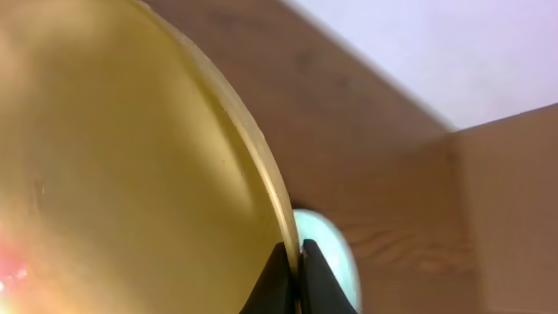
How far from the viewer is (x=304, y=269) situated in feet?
0.249

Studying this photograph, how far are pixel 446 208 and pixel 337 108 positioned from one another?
35.0 cm

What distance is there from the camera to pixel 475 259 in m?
0.700

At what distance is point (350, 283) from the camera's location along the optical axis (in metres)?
0.403

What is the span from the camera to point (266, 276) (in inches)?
2.89

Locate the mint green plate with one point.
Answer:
(323, 245)

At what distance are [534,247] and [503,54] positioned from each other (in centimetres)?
39.9

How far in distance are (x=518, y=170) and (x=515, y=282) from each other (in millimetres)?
235

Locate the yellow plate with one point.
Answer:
(95, 168)

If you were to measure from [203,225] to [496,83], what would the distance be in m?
0.705

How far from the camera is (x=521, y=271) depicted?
0.670m

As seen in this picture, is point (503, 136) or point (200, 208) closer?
point (200, 208)

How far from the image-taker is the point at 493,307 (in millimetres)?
690

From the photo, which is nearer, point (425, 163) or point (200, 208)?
point (200, 208)

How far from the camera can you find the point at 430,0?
459mm

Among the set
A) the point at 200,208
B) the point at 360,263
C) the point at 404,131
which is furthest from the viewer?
the point at 404,131

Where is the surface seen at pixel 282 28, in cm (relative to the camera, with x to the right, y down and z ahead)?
(0.5, -18.0, 46.0)

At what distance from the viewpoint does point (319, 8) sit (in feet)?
1.606

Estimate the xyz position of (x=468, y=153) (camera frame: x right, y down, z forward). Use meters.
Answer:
(0.467, -0.009, 0.805)
